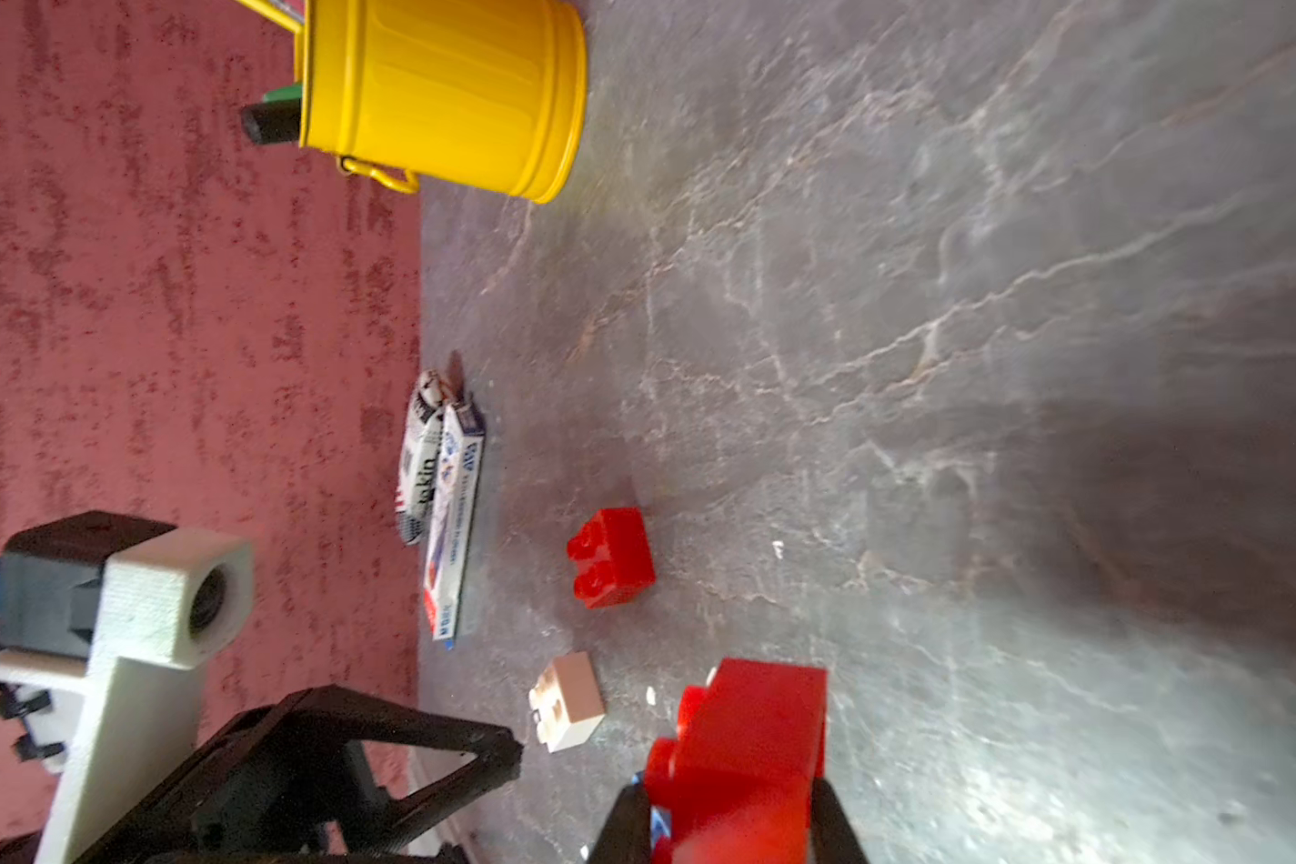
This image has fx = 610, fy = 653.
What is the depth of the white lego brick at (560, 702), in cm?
30.5
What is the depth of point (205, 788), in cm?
18.4
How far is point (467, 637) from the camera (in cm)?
49.4
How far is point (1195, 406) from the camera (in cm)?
10.7
